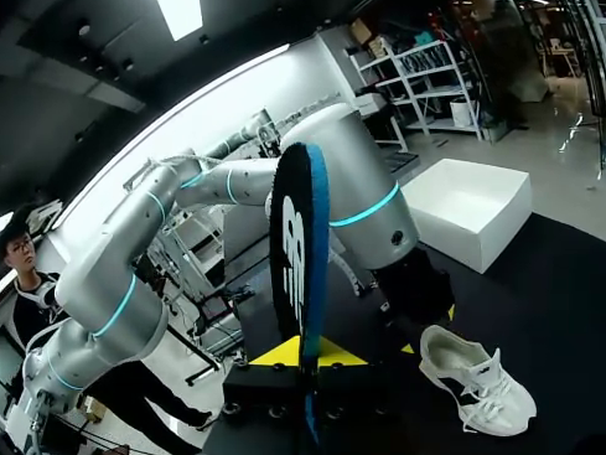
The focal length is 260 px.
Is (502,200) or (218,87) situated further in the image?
(218,87)

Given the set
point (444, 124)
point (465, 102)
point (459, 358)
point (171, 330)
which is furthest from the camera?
point (444, 124)

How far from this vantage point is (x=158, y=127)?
3.970m

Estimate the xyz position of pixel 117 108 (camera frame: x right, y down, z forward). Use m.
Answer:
(-3.472, -2.275, 3.577)

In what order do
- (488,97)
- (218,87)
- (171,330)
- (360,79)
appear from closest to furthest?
(171,330), (488,97), (218,87), (360,79)

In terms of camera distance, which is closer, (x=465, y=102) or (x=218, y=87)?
(x=465, y=102)

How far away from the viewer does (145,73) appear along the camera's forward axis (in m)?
3.275

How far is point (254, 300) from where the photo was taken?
1.013 m

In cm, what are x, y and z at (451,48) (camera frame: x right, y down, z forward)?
(179.9, -224.6, 226.1)

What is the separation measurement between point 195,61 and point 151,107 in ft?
3.766

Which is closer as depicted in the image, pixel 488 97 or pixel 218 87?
pixel 488 97

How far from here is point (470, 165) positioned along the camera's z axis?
2.368 feet

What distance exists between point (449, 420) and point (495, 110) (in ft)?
11.696

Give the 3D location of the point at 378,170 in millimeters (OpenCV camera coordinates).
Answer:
(80, -61, 265)

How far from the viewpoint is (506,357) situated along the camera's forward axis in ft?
1.146

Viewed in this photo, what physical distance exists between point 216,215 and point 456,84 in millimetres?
4309

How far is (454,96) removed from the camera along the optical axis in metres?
3.108

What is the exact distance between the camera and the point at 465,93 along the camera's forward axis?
252.5 centimetres

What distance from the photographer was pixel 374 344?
572mm

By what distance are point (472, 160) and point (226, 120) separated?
3.957 metres

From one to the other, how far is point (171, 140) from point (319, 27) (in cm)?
353.2

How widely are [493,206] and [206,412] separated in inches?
81.35

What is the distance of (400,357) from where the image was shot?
0.502m
